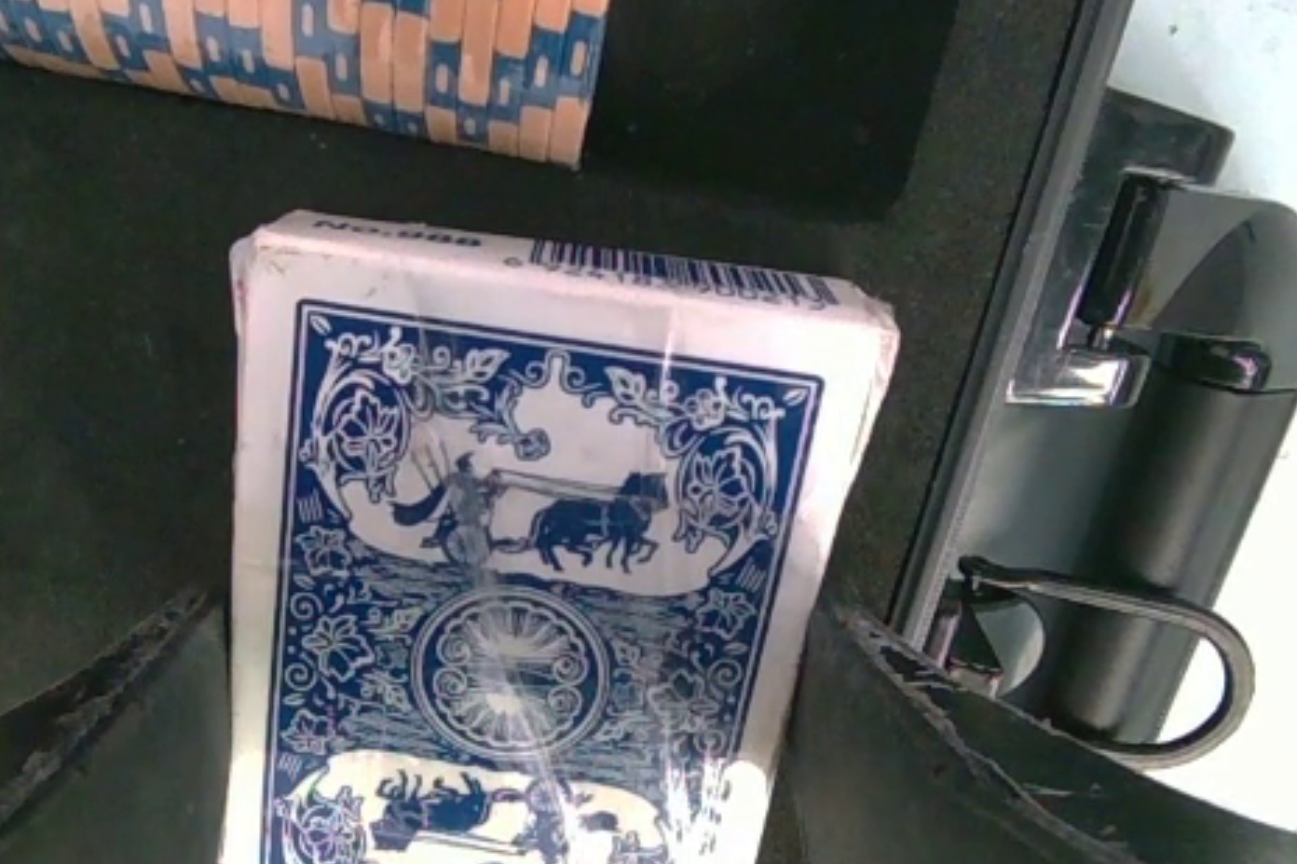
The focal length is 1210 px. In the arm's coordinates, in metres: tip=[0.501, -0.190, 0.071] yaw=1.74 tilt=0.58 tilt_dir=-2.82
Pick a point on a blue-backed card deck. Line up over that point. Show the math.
Blue-backed card deck: pixel (557, 423)
Where the gripper would land: (513, 606)
Offset right in the picture ≈ 0.007 m
Offset up in the picture ≈ 0.029 m
Picture right, in the arm's axes = (cos(yaw), sin(yaw)) = (cos(1.74), sin(1.74)) = (-0.168, 0.986)
Picture up, in the arm's axes = (-sin(yaw), cos(yaw)) = (-0.986, -0.168)
Move = offset right × picture right + offset up × picture up = 0.007 × (-0.168, 0.986) + 0.029 × (-0.986, -0.168) = (-0.030, 0.002) m
Goal = tip + move = (0.501, -0.190) + (-0.030, 0.002) = (0.471, -0.188) m
Length of the move = √((-0.030)² + 0.002²) = 0.030 m
Lined up already (within 0.02 m)? 0.030 ≥ 0.02, so no
